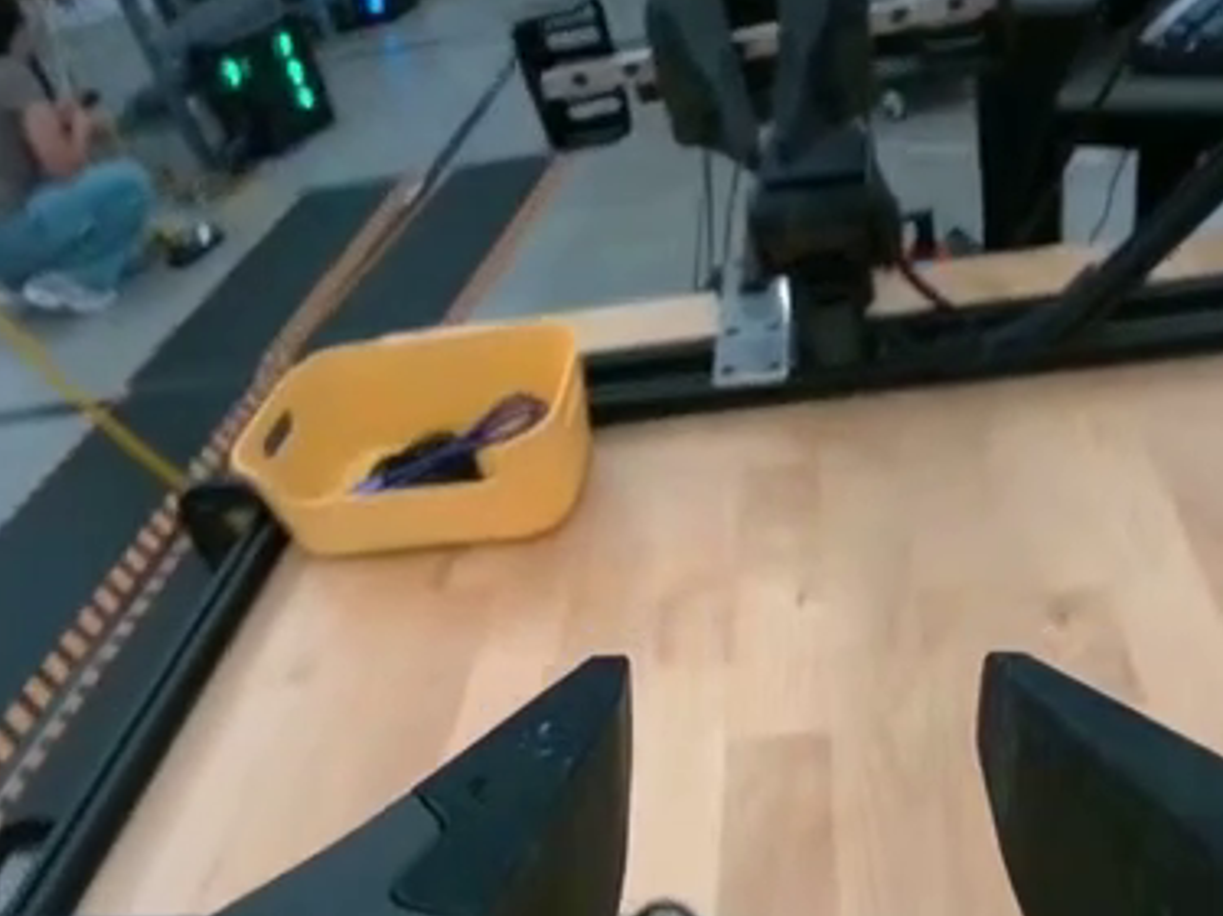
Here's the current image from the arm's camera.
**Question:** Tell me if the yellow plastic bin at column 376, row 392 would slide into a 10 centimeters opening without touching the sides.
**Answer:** Nope

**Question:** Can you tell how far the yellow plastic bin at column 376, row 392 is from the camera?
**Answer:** 71.5 centimeters

